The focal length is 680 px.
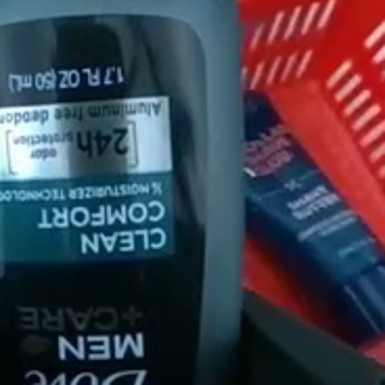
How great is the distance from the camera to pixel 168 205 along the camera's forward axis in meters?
0.084

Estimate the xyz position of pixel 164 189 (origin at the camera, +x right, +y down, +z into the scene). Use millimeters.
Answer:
(-4, 0, 83)

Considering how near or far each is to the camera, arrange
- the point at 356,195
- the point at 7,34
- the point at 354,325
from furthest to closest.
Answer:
the point at 356,195 > the point at 354,325 > the point at 7,34

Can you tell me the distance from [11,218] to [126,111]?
1.9 cm

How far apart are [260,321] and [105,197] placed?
0.092 ft

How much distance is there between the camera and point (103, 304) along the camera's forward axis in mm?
83

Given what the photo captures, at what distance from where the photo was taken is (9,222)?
0.081 m

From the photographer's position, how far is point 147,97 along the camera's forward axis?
81mm

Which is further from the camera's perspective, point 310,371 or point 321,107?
point 321,107

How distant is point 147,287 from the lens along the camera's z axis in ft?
0.277

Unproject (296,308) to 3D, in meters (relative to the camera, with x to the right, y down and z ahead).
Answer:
(0.033, 0.039, 0.243)

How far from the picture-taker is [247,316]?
0.096m

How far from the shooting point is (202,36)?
8.4cm

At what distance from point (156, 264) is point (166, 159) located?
0.042ft

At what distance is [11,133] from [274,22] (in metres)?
0.183

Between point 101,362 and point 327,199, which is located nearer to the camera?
point 101,362

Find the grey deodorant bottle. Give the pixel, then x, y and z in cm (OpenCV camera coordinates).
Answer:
[65, 164], at (-1.5, -0.3, 8.0)

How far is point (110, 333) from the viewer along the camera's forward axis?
8.4 cm
